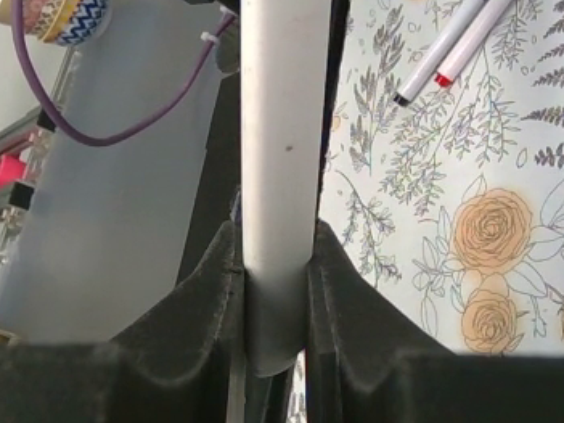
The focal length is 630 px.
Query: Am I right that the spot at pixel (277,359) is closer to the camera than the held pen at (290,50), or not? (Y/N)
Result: N
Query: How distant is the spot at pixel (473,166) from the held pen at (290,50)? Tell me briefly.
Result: About 235 millimeters, straight-line.
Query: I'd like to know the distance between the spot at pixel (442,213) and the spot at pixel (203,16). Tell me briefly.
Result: They're about 375 millimeters apart.
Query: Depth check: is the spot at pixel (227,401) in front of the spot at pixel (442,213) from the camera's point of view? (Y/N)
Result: Y
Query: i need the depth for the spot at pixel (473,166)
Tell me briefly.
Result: The depth is 302 millimeters.
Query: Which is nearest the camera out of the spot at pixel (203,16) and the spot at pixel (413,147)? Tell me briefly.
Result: The spot at pixel (413,147) sits closer.
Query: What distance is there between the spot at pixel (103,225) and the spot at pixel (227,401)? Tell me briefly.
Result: About 541 millimeters, straight-line.
